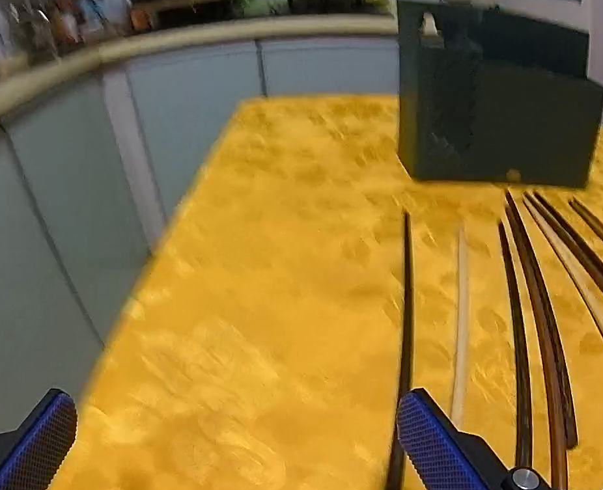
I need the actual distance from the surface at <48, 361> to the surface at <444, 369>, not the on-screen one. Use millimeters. 790
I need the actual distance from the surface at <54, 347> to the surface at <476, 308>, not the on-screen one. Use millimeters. 811
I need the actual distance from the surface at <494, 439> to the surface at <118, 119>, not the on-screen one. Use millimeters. 1151
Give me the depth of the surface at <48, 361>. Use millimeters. 682
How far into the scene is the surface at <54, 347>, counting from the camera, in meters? 0.710
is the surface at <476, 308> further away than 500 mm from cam No.
